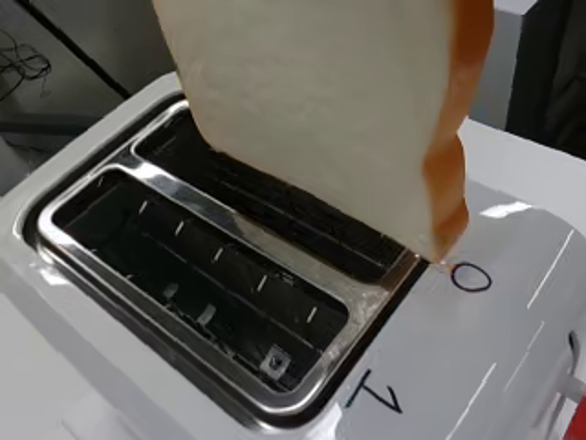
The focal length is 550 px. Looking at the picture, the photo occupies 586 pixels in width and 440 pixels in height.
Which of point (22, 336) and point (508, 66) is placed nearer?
point (22, 336)

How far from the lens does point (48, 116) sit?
2079 millimetres

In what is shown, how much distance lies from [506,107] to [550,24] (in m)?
0.21

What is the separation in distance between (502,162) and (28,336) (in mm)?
459

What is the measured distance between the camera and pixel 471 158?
1.756 ft

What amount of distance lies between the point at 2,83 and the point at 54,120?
2.154ft

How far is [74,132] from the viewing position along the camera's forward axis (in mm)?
2047

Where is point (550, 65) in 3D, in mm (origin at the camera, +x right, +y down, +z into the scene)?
(571, -348, 1258)

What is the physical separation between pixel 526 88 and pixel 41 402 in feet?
3.97

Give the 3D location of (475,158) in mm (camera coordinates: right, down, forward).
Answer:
(172, -59, 535)

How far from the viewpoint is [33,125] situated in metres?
2.07

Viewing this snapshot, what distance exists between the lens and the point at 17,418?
0.44 metres

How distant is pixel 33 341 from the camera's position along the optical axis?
488 millimetres

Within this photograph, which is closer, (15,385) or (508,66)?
(15,385)

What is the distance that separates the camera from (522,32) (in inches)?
46.04

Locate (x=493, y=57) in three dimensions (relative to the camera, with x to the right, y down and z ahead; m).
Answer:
(0.447, -0.367, 1.267)

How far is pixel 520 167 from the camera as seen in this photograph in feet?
1.70

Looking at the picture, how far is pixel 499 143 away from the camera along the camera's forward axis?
54.2cm

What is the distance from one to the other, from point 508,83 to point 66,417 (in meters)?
1.16

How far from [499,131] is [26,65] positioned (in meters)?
2.55

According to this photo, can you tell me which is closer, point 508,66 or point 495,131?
point 495,131
